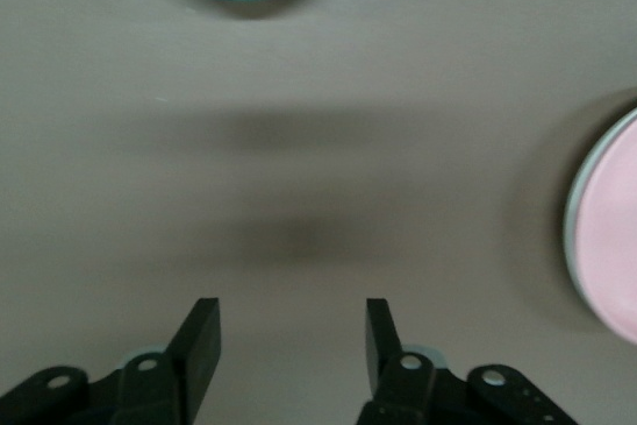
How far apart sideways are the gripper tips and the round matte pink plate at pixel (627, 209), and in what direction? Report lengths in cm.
Right by 23.9 centimetres

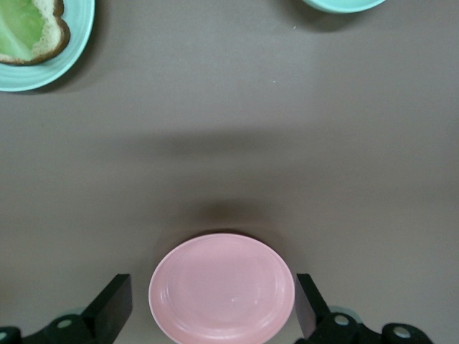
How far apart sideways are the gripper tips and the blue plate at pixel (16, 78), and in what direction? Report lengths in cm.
Left by 22.3 centimetres

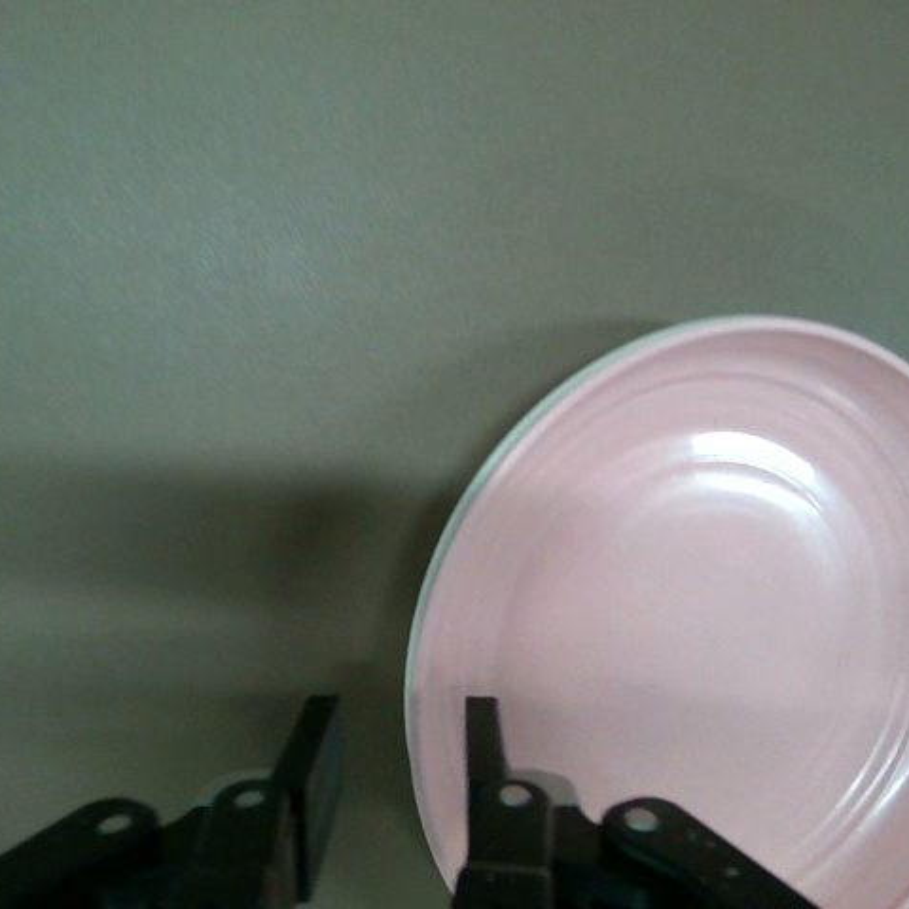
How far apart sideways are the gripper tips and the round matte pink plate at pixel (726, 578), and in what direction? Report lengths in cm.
Right by 9.5 centimetres

